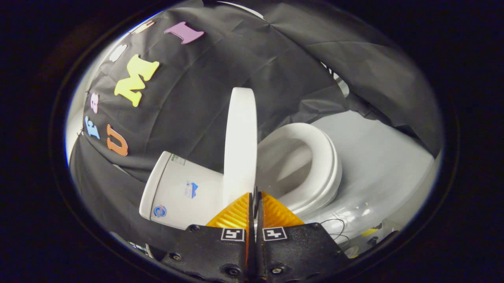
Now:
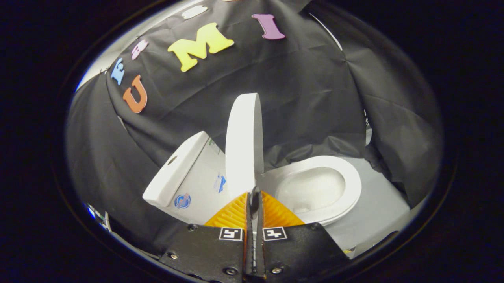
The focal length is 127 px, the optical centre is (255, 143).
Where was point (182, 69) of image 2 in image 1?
[134, 104]
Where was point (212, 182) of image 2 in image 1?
[181, 190]
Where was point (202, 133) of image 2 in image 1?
[164, 152]
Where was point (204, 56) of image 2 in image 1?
[143, 86]
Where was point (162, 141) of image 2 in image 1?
hidden
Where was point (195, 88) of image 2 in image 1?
[153, 115]
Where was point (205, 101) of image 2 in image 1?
[167, 121]
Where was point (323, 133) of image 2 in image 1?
[294, 100]
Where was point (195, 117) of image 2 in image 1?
[168, 137]
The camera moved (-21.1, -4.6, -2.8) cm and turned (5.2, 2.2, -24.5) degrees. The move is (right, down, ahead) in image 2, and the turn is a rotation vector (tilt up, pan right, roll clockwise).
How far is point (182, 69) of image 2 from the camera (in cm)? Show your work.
Match in image 1: (134, 104)
Lens distortion: too large to triangulate
Estimated depth ≈ 60.1 cm
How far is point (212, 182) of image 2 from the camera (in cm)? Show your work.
Match in image 1: (181, 190)
Lens distortion: too large to triangulate
Estimated depth ≈ 39.7 cm
